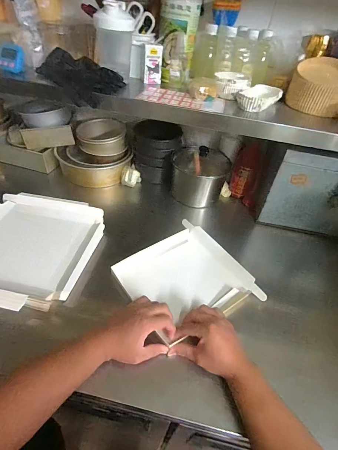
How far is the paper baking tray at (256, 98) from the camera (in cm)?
64.1
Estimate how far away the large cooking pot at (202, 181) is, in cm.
87.8
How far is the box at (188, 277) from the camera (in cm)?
61.6
